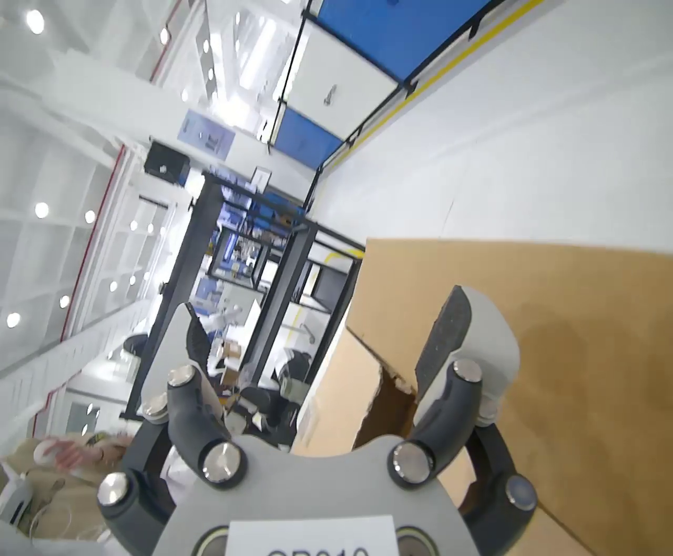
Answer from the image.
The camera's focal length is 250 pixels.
farther of point (556, 99) and point (474, 497) ... point (556, 99)
est. distance point (529, 297) to point (532, 426) ... 6 centimetres
point (532, 426) distance from lens ... 11 centimetres
point (529, 297) distance to camera ... 13 centimetres
est. distance point (556, 99) to point (268, 341) ... 150 centimetres
z offset point (268, 341) from point (573, 507) ... 69 centimetres
spatial distance point (474, 497) to point (573, 507) ... 7 centimetres
